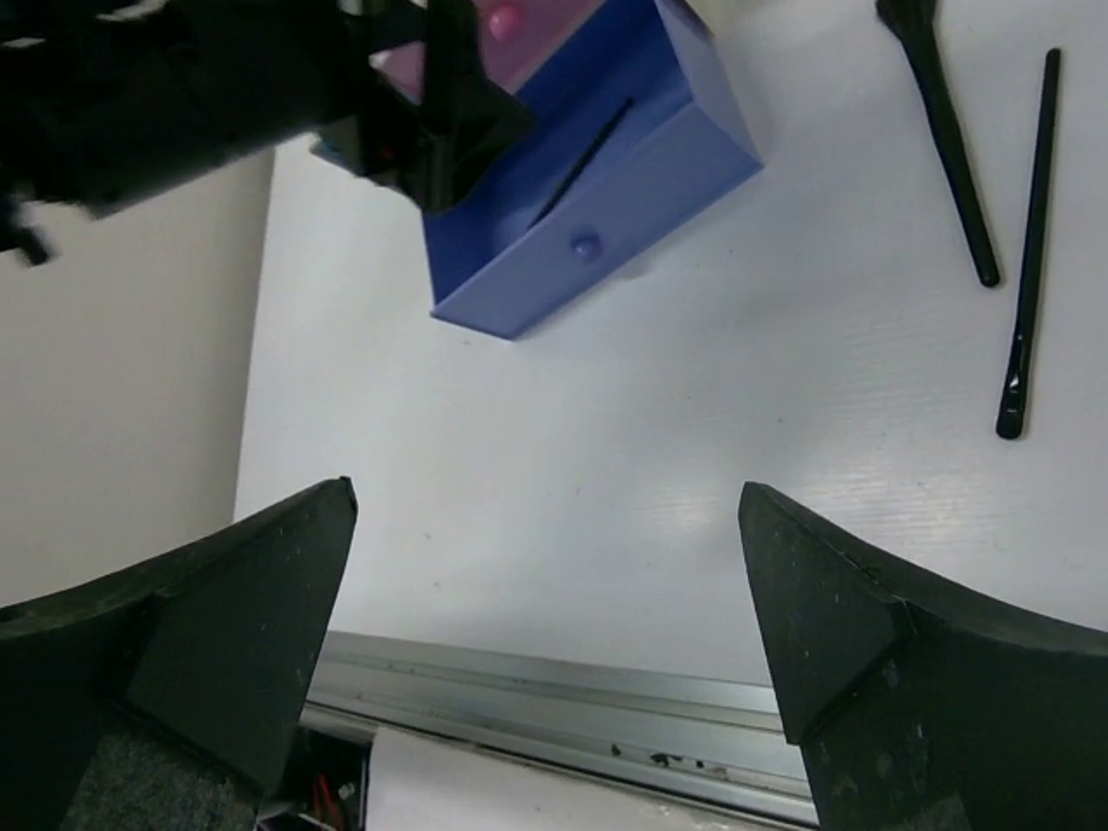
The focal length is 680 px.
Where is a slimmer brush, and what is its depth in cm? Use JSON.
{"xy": [1030, 243], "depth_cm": 29.3}
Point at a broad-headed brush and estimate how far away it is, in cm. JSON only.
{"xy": [944, 141], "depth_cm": 32.2}
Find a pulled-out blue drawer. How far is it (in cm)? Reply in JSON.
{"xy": [598, 182], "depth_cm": 37.8}
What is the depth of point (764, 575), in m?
0.131
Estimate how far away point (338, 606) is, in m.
0.620
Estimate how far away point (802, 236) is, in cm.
37.2
